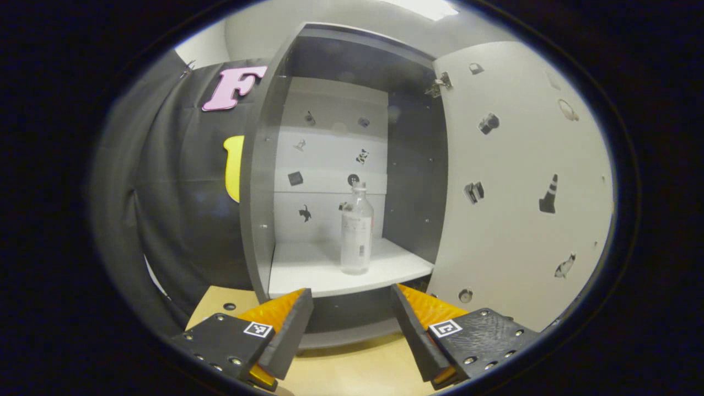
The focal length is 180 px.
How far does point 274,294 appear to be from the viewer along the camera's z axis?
0.229 meters

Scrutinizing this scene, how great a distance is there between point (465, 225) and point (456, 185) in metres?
0.091

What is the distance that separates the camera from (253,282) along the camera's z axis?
19.2 cm

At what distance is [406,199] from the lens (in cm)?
48.1

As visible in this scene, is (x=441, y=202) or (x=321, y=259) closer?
(x=441, y=202)

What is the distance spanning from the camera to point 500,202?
0.205 m

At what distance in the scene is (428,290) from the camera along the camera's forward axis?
0.340m

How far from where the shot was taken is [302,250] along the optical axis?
436 millimetres

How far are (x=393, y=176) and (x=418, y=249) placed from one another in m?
0.264

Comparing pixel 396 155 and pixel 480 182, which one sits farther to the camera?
pixel 396 155

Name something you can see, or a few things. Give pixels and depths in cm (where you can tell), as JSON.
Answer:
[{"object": "grey cabinet", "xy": [258, 192]}, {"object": "cabinet door", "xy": [523, 192]}, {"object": "white shelf", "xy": [330, 272], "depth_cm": 33.1}, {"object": "clear plastic bottle", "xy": [356, 234]}, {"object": "light wooden table", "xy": [352, 374]}]

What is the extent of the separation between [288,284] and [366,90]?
702 millimetres

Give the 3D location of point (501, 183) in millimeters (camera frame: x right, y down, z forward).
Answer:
(238, -28, 204)

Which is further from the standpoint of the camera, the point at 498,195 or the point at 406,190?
the point at 406,190

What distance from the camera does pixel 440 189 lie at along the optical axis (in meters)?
0.355

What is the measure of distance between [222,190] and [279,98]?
1.518ft

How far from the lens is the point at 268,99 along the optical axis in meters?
0.196

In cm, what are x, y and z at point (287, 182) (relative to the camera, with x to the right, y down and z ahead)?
(-18.5, -5.0, 47.9)
